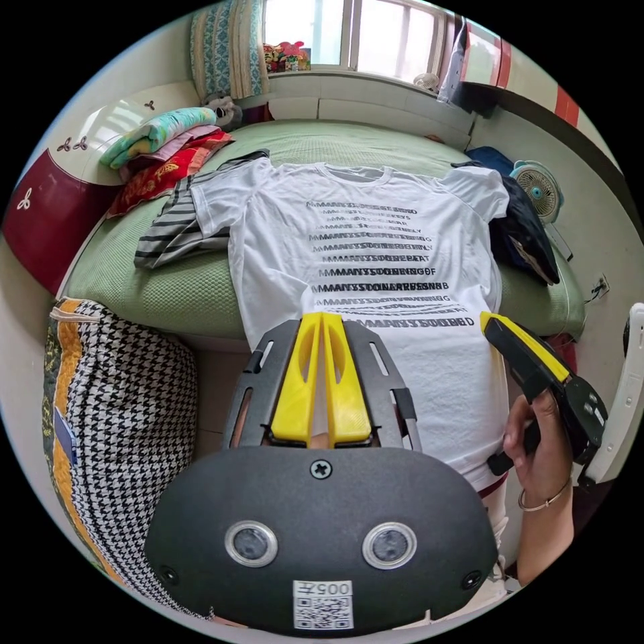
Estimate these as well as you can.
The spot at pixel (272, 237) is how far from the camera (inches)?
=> 12.2 in
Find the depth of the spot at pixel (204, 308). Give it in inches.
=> 11.3 in
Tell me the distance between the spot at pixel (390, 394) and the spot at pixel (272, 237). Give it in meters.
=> 0.325 m
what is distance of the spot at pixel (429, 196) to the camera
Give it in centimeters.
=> 39.3 cm
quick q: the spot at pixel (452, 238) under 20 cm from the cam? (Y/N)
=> N
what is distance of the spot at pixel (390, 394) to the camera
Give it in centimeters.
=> 7.7 cm
